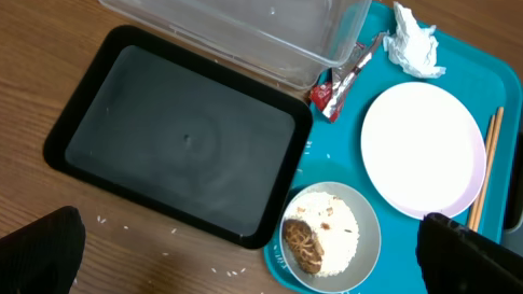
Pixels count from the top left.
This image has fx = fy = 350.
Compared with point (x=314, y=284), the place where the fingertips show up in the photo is higher.
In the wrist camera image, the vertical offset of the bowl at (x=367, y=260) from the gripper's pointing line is 28 centimeters down.
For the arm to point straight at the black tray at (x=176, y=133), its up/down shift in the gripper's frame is 15 centimeters down.
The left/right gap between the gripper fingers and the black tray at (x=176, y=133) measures 9 centimeters left.
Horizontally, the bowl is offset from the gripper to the right.
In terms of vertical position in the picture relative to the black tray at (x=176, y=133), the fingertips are further down.
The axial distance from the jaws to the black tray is 30 centimeters.
